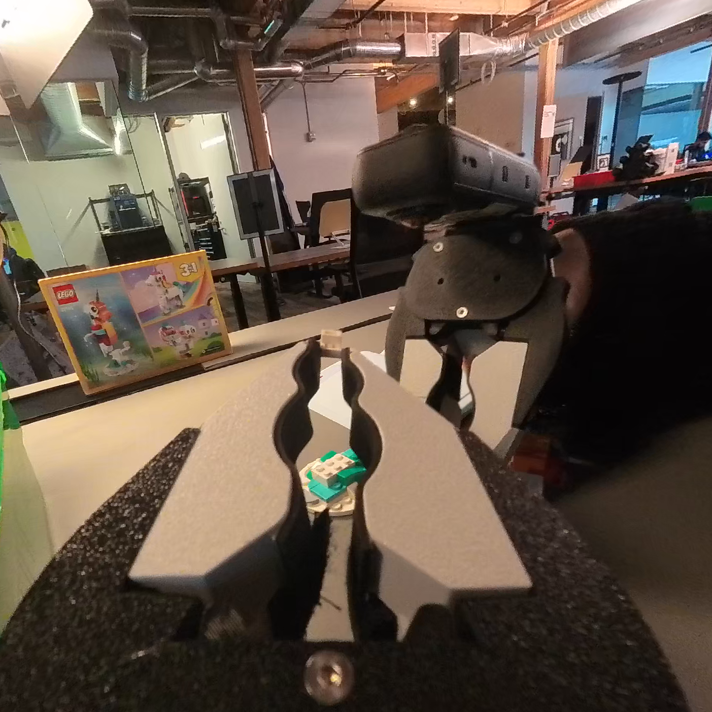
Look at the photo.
the build at (332, 477) or the point at (330, 225) in front: build at (332, 477)
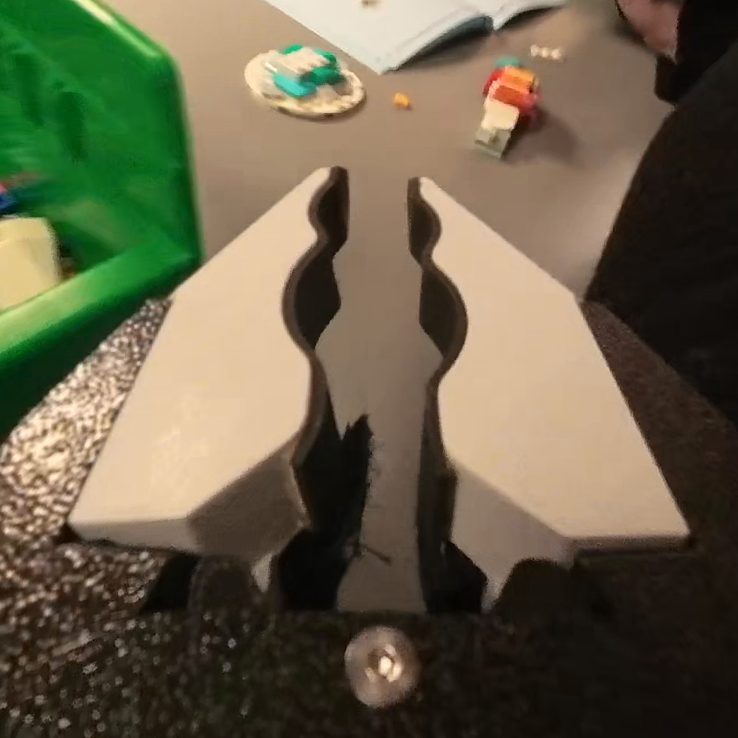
the point at (464, 404) or the point at (254, 24) in front: point at (464, 404)
